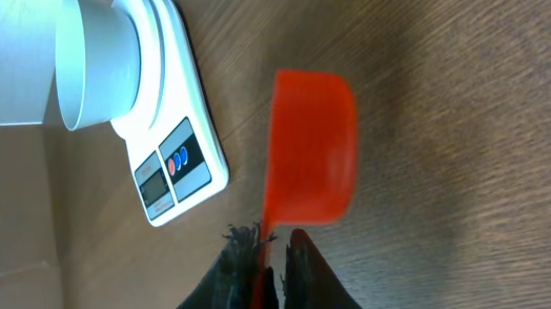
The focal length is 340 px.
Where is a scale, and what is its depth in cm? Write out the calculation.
Location: (163, 126)
Edges: (103, 4), (169, 220)
Span in pixels = √((169 − 103)² + (220 − 4)²) = 226 px
Actual span ≈ 20.0 cm
Distance = focal length × actual span ÷ span in pixels = 340 × 20.0 ÷ 226 = 30.1 cm
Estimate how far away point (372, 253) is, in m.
0.172
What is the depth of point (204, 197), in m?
0.270
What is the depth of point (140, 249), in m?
0.423
